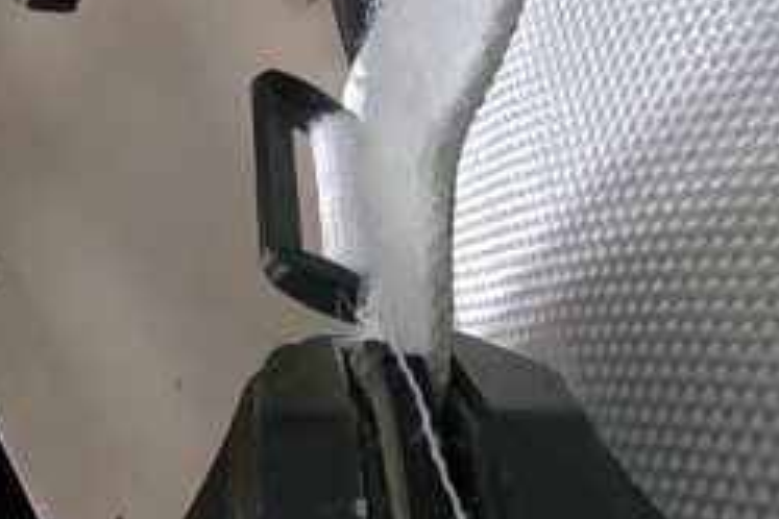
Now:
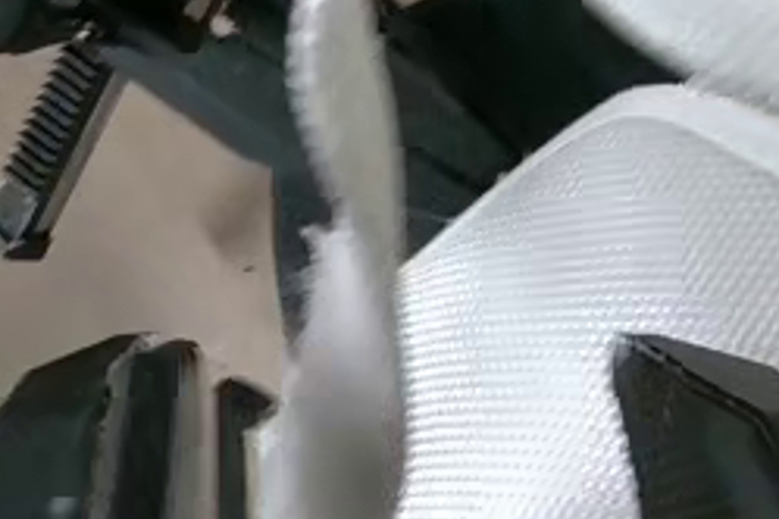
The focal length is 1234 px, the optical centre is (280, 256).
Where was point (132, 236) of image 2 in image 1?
out of view
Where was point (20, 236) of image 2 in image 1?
out of view
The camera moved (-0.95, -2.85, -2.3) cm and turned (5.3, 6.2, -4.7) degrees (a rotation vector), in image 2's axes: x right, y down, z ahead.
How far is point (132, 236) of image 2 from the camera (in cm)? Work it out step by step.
In image 1: out of view, so can't triangulate
Estimated depth ≈ 27.3 cm
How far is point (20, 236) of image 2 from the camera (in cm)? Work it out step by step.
In image 1: out of view, so can't triangulate
Estimated depth ≈ 22.2 cm
